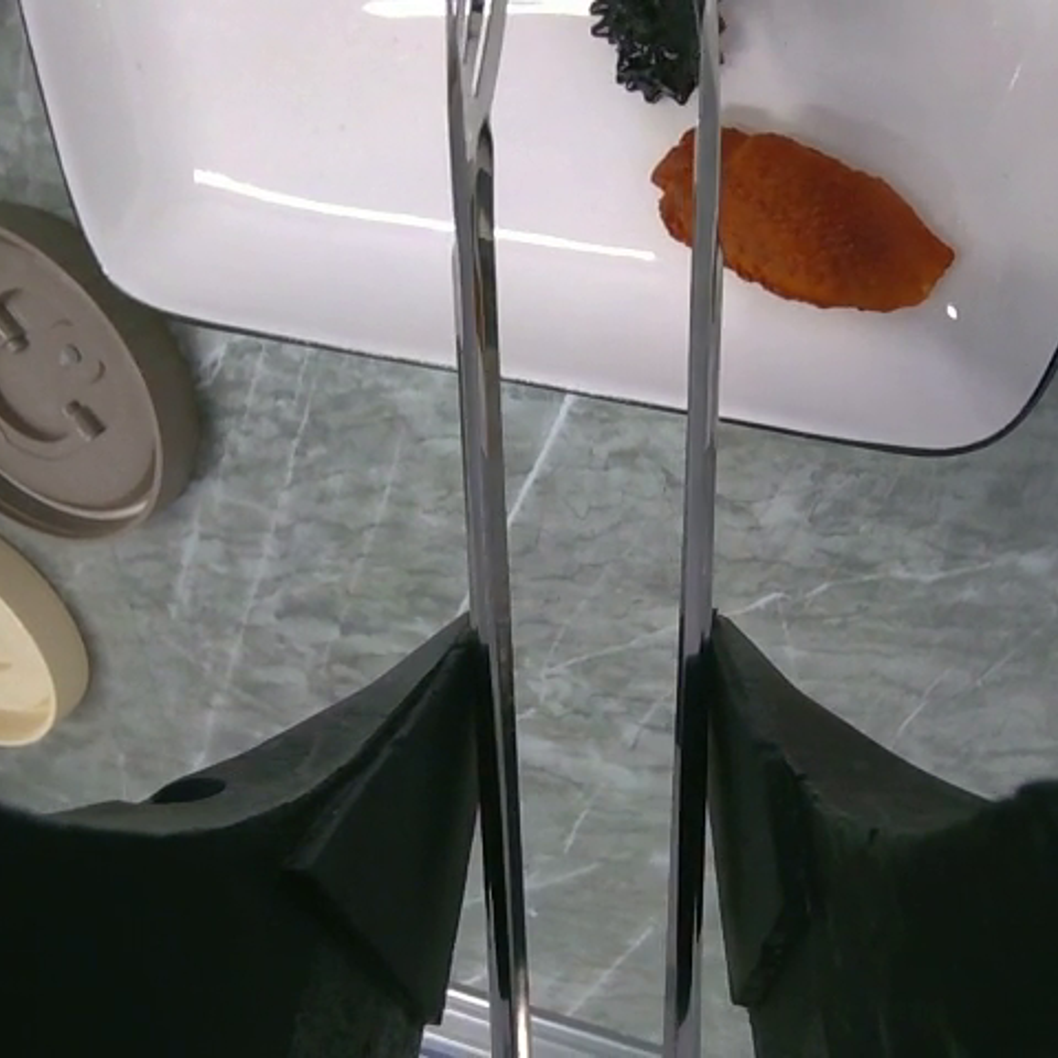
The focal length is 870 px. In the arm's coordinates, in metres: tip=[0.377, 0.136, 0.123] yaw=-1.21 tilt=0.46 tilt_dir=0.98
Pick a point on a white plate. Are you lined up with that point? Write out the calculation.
White plate: at (342, 135)
Where the gripper would land: (707, 427)
Error right in the picture ≈ -0.098 m
Error up in the picture ≈ 0.070 m
Picture right, in the arm's axes = (cos(yaw), sin(yaw)) = (cos(-1.21), sin(-1.21)) = (0.353, -0.936)
Picture up, in the arm's axes = (-sin(yaw), cos(yaw)) = (0.936, 0.353)
Move = error right * picture right + error up * picture up = -0.098 * (0.353, -0.936) + 0.070 * (0.936, 0.353) = (0.031, 0.116) m
Goal = tip + move = (0.377, 0.136) + (0.031, 0.116) = (0.408, 0.252) m
Length of the move = sqrt(0.031^2 + 0.116^2) = 0.120 m
Lined up (within 0.02 m)? 0.120 >= 0.02, so no
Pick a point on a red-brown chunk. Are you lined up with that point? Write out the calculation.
Red-brown chunk: at (807, 223)
Where the gripper would land: (707, 427)
Error right in the picture ≈ 0.022 m
Error up in the picture ≈ 0.055 m
Picture right, in the arm's axes = (cos(yaw), sin(yaw)) = (cos(-1.21), sin(-1.21)) = (0.353, -0.936)
Picture up, in the arm's axes = (-sin(yaw), cos(yaw)) = (0.936, 0.353)
Move = error right * picture right + error up * picture up = 0.022 * (0.353, -0.936) + 0.055 * (0.936, 0.353) = (0.059, -0.001) m
Goal = tip + move = (0.377, 0.136) + (0.059, -0.001) = (0.436, 0.135) m
Length of the move = sqrt(0.059^2 + (-0.001)^2) = 0.059 m
Lined up (within 0.02 m)? 0.059 >= 0.02, so no
